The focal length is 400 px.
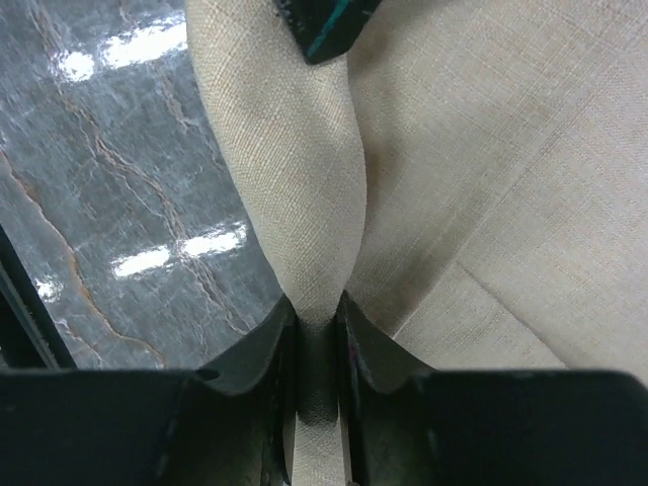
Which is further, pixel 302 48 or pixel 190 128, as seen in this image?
pixel 190 128

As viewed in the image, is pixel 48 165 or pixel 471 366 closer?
pixel 48 165

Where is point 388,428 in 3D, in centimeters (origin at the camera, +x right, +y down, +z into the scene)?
(0.8, 2.3, 5.0)

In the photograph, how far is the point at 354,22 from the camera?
9.8 cm

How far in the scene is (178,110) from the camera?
0.131 meters

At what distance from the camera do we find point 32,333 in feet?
0.507

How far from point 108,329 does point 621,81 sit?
0.207 meters

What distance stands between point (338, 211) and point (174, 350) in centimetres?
9.3

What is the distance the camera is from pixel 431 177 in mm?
140

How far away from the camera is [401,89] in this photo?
0.130m

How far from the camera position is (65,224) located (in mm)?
141

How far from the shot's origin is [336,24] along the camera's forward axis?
9.7 centimetres

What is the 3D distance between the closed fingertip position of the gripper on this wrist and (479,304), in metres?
0.065

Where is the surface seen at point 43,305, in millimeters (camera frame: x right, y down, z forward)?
(-107, 24, 151)

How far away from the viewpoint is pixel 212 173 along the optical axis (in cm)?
13.8

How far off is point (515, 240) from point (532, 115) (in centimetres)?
4.5

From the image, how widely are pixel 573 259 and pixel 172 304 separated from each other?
6.22 inches

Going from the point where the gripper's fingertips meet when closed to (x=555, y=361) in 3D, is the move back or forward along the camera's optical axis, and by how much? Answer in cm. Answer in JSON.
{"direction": "forward", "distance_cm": 2.0}

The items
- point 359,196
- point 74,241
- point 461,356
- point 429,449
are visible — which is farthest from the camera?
point 461,356

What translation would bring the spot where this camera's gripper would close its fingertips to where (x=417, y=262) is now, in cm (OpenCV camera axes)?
(3.8, -1.4, 0.1)

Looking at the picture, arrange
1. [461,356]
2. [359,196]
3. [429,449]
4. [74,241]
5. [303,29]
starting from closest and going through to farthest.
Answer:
1. [429,449]
2. [303,29]
3. [359,196]
4. [74,241]
5. [461,356]

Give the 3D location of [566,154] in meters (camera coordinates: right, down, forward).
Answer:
(0.088, -0.032, 0.141)

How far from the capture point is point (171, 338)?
15.7 cm

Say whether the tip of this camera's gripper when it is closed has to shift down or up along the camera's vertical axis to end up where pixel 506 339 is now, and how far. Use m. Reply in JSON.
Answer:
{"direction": "down", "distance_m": 0.019}

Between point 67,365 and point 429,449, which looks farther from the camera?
point 67,365

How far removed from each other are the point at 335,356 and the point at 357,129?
7.1cm

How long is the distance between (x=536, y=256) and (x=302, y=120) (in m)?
0.106
